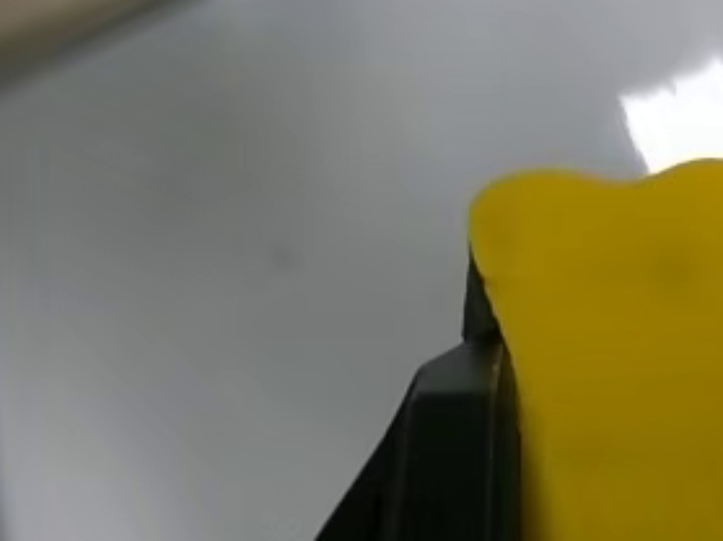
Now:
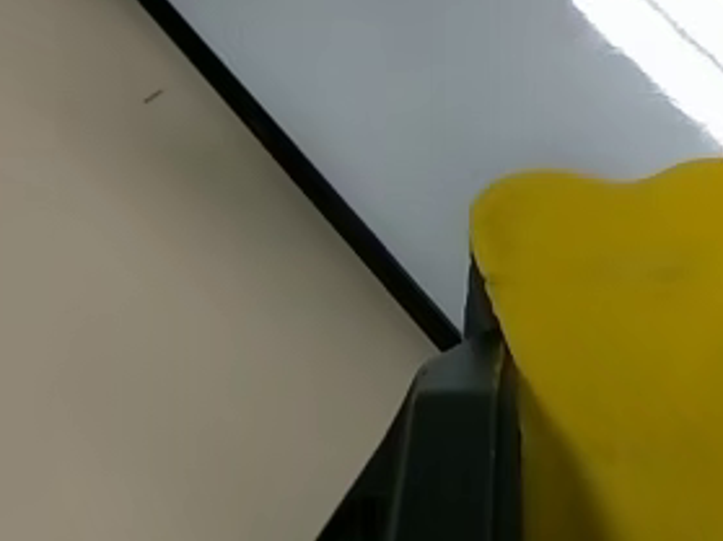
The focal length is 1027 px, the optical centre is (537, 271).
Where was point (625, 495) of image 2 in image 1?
moved
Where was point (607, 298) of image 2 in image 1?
moved
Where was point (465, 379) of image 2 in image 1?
on the gripper
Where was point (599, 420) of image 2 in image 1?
moved
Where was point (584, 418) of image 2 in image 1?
moved
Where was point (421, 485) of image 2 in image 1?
on the gripper
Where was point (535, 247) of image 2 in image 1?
moved
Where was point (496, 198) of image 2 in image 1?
moved
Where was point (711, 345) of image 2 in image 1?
moved
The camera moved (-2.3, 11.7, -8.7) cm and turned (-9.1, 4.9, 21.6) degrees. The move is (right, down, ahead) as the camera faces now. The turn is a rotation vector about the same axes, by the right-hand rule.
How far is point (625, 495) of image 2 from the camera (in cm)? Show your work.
Match in image 1: it moved, so can't triangulate
Depth by eye ≈ 9.0 cm
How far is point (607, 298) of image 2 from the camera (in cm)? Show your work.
Match in image 1: it moved, so can't triangulate
Depth by eye ≈ 9.8 cm
